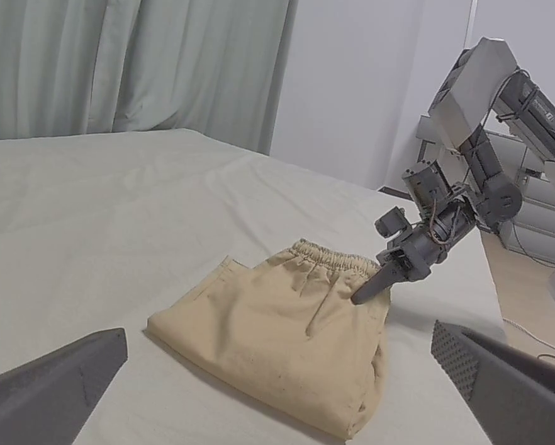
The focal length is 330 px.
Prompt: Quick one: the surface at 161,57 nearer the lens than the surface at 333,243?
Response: no

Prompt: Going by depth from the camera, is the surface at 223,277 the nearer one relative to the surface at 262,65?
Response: yes

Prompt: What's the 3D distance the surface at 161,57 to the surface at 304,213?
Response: I'd say 1.063 metres.

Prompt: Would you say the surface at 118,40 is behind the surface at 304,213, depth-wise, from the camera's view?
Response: yes

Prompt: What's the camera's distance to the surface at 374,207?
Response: The camera is 1.035 metres from the surface at 374,207.

